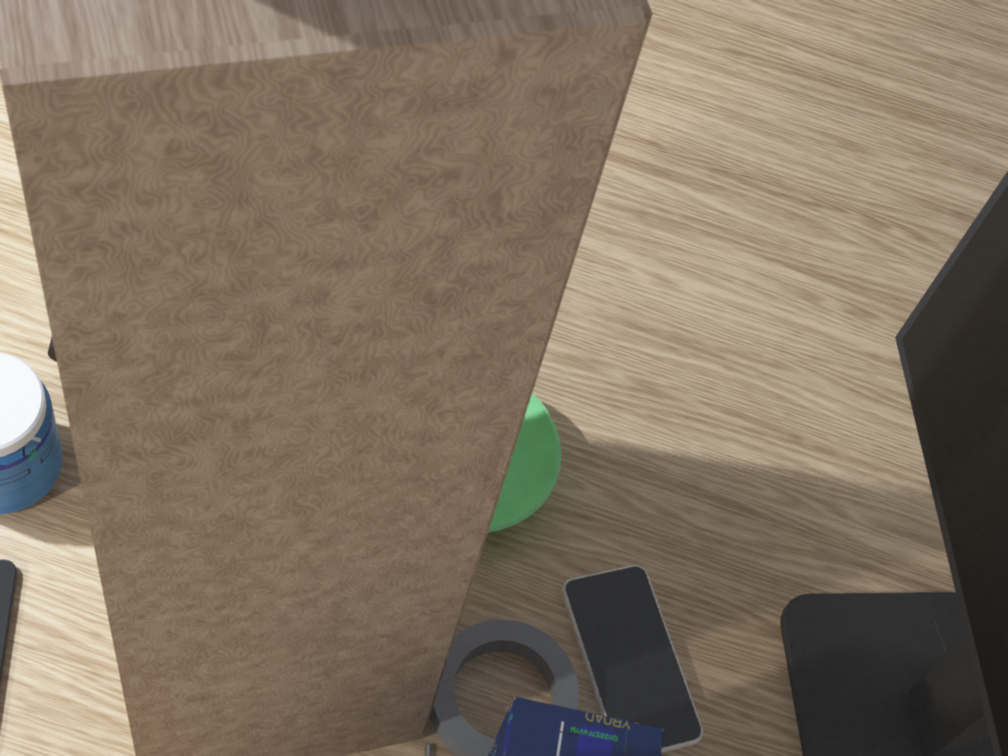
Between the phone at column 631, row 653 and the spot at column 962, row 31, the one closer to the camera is the phone at column 631, row 653.
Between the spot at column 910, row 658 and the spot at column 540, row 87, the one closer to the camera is the spot at column 540, row 87.
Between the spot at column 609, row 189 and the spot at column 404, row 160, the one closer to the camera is the spot at column 404, row 160.
